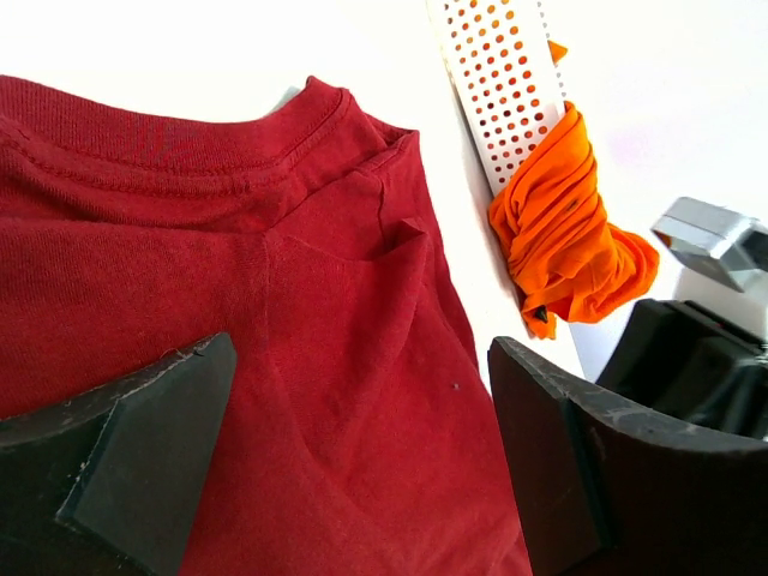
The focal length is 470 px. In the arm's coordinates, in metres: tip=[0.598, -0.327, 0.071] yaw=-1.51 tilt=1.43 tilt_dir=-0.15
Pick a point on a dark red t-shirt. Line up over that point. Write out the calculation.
Dark red t-shirt: at (240, 301)
Where the gripper would land: (281, 361)
Offset right in the picture ≈ -0.024 m
Offset up in the picture ≈ 0.012 m
Picture right, in the arm's axes = (cos(yaw), sin(yaw)) = (cos(-1.51), sin(-1.51)) = (0.061, -0.998)
Picture up, in the arm's axes = (-sin(yaw), cos(yaw)) = (0.998, 0.061)
Move = offset right × picture right + offset up × picture up = -0.024 × (0.061, -0.998) + 0.012 × (0.998, 0.061) = (0.011, 0.025) m
Target = tip + move = (0.598, -0.327) + (0.011, 0.025) = (0.609, -0.302) m
Length of the move = √(0.011² + 0.025²) = 0.027 m
Lined up to begin with (within 0.02 m)? 0.027 ≥ 0.02, so no
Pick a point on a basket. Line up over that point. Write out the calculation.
Basket: at (504, 73)
Where the gripper would land: (281, 361)
Offset right in the picture ≈ 0.173 m
Offset up in the picture ≈ 0.282 m
Picture right, in the arm's axes = (cos(yaw), sin(yaw)) = (cos(-1.51), sin(-1.51)) = (0.061, -0.998)
Picture up, in the arm's axes = (-sin(yaw), cos(yaw)) = (0.998, 0.061)
Move = offset right × picture right + offset up × picture up = 0.173 × (0.061, -0.998) + 0.282 × (0.998, 0.061) = (0.292, -0.155) m
Target = tip + move = (0.598, -0.327) + (0.292, -0.155) = (0.890, -0.482) m
Length of the move = √(0.292² + (-0.155)²) = 0.331 m
Lined up to begin with (within 0.02 m)? 0.331 ≥ 0.02, so no
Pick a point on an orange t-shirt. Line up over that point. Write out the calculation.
Orange t-shirt: at (564, 228)
Where the gripper would land: (281, 361)
Offset right in the picture ≈ 0.260 m
Offset up in the picture ≈ 0.173 m
Picture right, in the arm's axes = (cos(yaw), sin(yaw)) = (cos(-1.51), sin(-1.51)) = (0.061, -0.998)
Picture up, in the arm's axes = (-sin(yaw), cos(yaw)) = (0.998, 0.061)
Move = offset right × picture right + offset up × picture up = 0.260 × (0.061, -0.998) + 0.173 × (0.998, 0.061) = (0.189, -0.249) m
Target = tip + move = (0.598, -0.327) + (0.189, -0.249) = (0.787, -0.576) m
Length of the move = √(0.189² + (-0.249)²) = 0.313 m
Lined up to begin with (within 0.02 m)? 0.313 ≥ 0.02, so no
